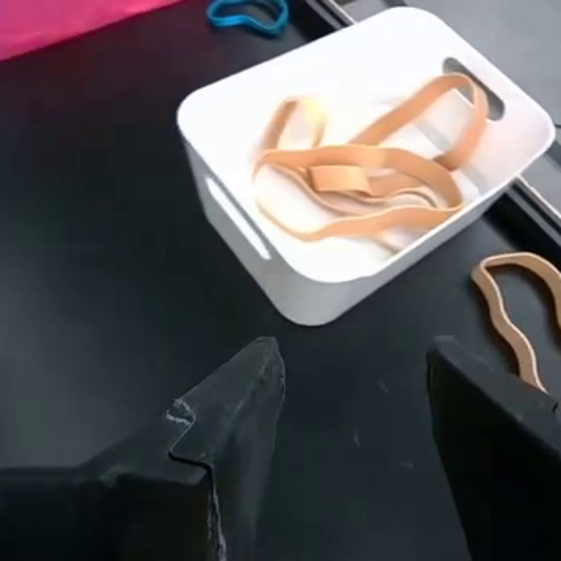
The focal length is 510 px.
Query: Give the two-axis move, ignoring depth, that centers the gripper on the pink basket at (7, 28).
A. 0.238 m right / 0.098 m down
B. 0.238 m right / 0.098 m up
C. 0.238 m left / 0.098 m up
D. 0.238 m left / 0.098 m down
Result: C
Query: How close are the fingertips to the white basket at (359, 69), distance-wise?
A. 0.517 m
B. 0.280 m
Result: B
Query: Looking down the gripper's axis, how far ahead of the tips is the pink basket at (7, 28)?
A. 0.474 m
B. 1.062 m
C. 0.710 m
D. 0.317 m
Result: D
